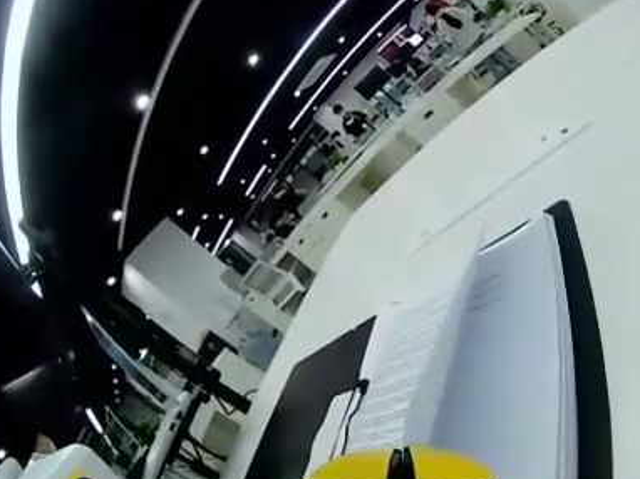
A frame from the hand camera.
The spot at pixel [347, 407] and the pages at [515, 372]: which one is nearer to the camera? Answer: the pages at [515, 372]
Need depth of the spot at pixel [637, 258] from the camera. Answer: ~13.9 cm
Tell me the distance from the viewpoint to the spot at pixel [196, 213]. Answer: ~559.8 cm
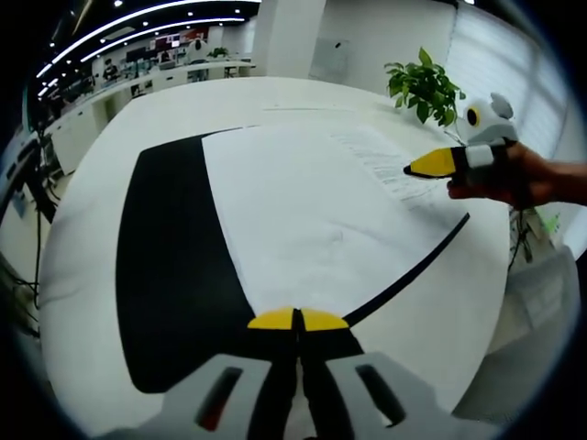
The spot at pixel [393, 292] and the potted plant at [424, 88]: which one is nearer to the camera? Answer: the spot at pixel [393, 292]
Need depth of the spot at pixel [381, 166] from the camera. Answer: ~26.7 cm
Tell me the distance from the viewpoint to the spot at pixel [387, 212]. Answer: ~19.8 cm
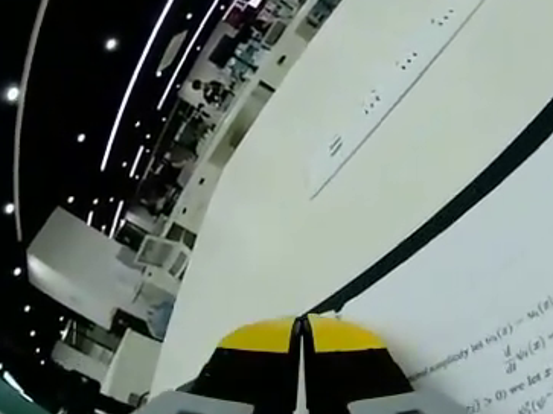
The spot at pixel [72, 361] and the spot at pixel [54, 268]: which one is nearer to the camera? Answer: the spot at pixel [54, 268]
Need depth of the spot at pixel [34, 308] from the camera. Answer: ~411.7 cm
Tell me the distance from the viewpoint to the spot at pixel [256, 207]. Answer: ~37.6 cm
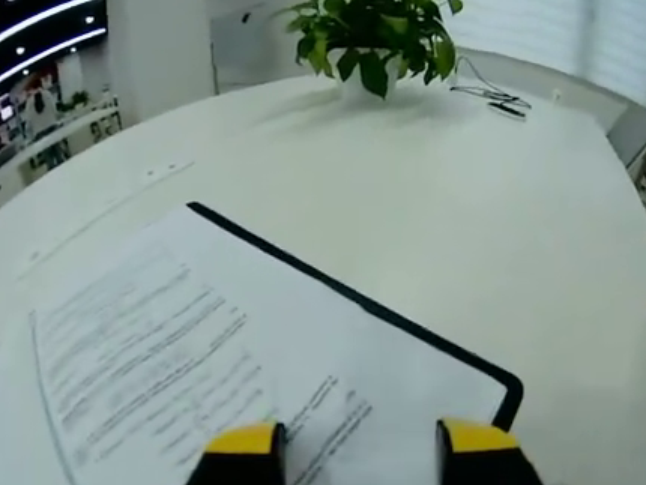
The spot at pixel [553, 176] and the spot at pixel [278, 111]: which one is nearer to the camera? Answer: the spot at pixel [553, 176]
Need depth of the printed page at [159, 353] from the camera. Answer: ~15.1 cm
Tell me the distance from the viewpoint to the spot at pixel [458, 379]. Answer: ~12.5 cm
